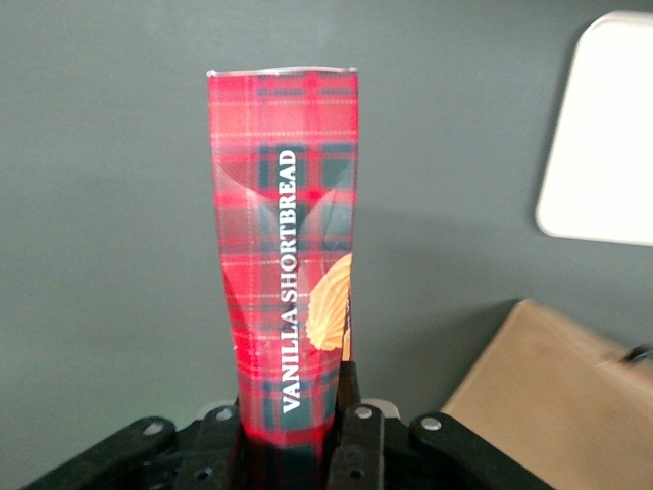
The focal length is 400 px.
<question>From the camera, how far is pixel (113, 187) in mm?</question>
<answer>It's roughly 540 mm from the lens.</answer>
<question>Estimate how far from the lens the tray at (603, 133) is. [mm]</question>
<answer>505 mm, roughly.</answer>
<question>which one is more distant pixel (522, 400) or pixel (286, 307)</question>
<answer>Pixel (522, 400) is the farther one.</answer>
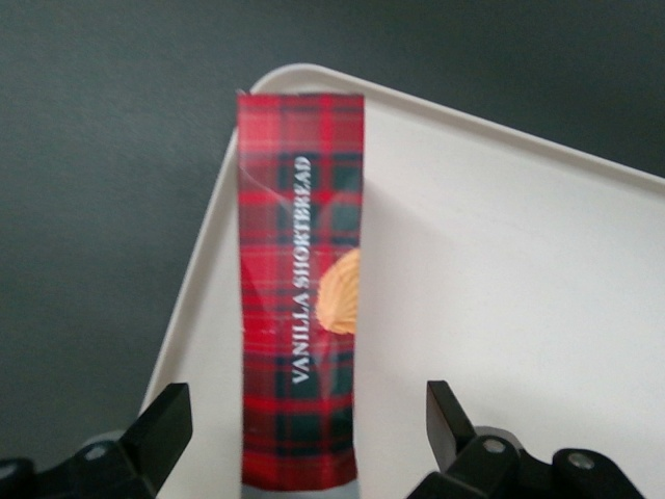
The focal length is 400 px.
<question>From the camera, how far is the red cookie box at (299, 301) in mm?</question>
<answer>It's roughly 133 mm from the lens.</answer>
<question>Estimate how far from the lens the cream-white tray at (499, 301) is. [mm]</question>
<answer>230 mm, roughly.</answer>
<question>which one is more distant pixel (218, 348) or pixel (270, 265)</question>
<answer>Pixel (218, 348) is the farther one.</answer>
